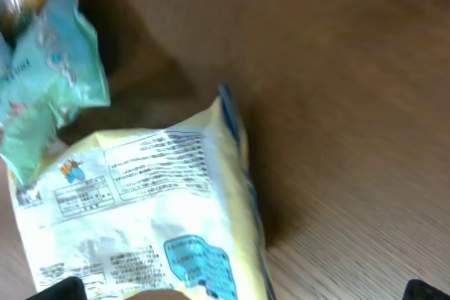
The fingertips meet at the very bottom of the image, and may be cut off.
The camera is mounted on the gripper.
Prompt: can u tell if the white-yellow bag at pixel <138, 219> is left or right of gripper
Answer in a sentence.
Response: To bring the tool in line with the white-yellow bag at pixel <138, 219>, nudge it left.

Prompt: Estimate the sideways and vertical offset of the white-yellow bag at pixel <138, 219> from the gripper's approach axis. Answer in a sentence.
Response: It's 6.2 cm left and 3.1 cm down in the gripper's frame.

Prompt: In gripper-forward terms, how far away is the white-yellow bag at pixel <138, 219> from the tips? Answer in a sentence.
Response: In the pointing direction, the distance still to close between the jaws and the white-yellow bag at pixel <138, 219> is 9.2 cm.

